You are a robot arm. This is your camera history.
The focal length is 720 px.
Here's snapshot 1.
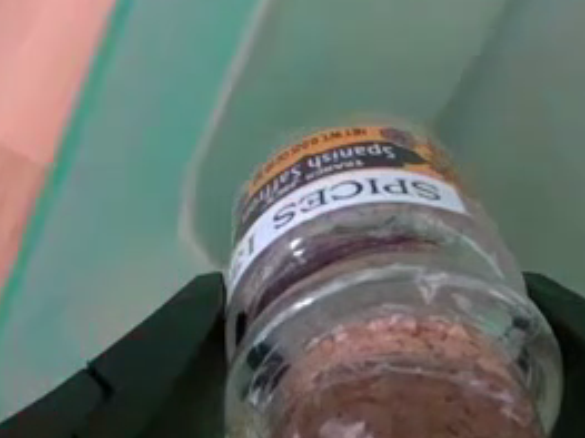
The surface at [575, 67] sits 138 millimetres from the camera.
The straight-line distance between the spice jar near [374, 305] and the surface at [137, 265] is 94 millimetres.
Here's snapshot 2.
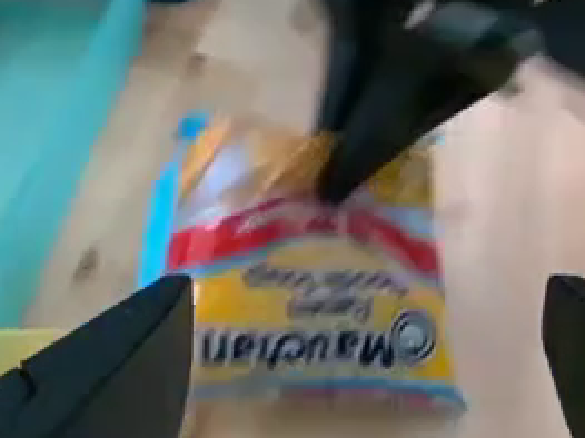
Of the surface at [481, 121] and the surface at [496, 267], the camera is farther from the surface at [481, 121].
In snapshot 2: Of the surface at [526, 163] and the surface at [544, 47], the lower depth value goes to the surface at [544, 47].
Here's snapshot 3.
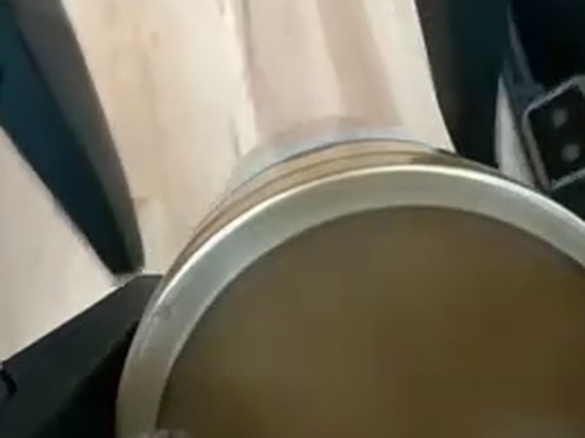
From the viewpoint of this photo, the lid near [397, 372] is 74 millimetres away.
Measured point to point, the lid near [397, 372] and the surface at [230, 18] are 285 millimetres apart.
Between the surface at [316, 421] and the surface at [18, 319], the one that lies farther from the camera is the surface at [18, 319].
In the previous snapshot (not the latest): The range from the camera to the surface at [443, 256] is 349 millimetres.
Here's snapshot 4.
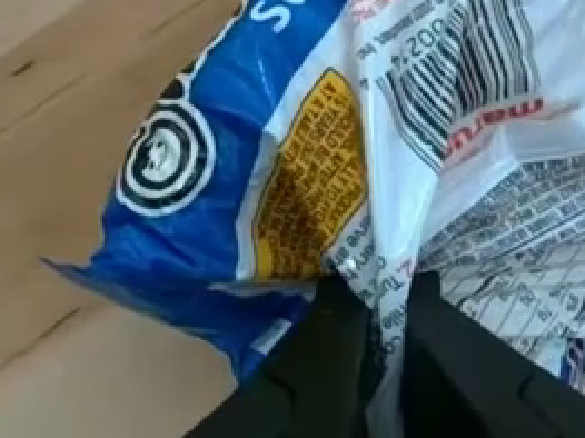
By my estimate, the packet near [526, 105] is 97 millimetres from the camera.
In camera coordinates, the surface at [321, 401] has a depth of 68 millimetres.
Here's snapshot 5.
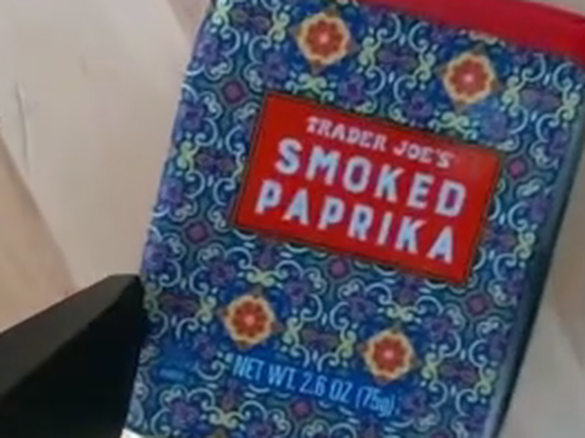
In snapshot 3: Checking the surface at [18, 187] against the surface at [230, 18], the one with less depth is the surface at [18, 187].
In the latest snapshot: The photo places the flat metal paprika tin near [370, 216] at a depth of 108 millimetres.
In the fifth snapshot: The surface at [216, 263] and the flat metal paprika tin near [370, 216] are 24 millimetres apart.
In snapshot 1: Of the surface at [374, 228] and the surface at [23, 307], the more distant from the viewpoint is the surface at [23, 307].
